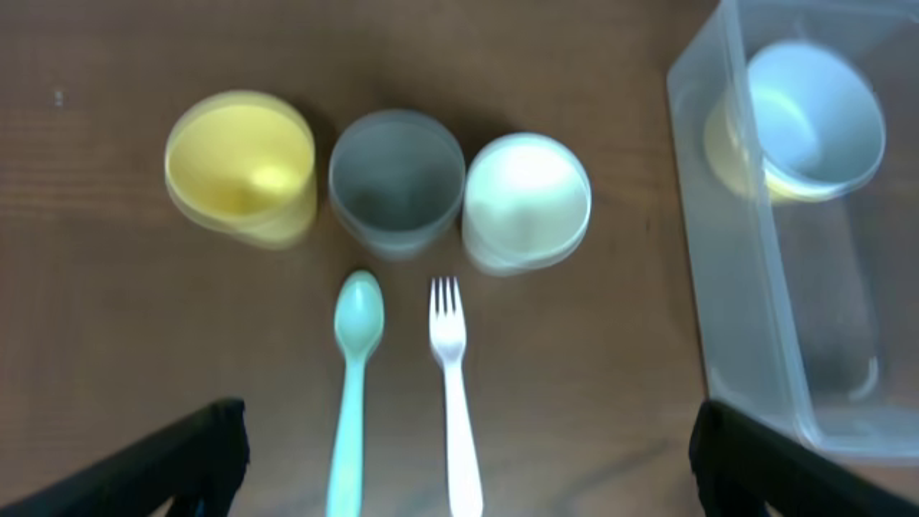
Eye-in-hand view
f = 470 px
**Would a gripper entering from the left border of the photo reach the yellow cup sooner than one entering from the right border?
A. no
B. yes**
B

**Compared with the spot now at the image centre, does the yellow cup slip out of the picture earlier or later when the camera turns right?
A. later
B. earlier**
B

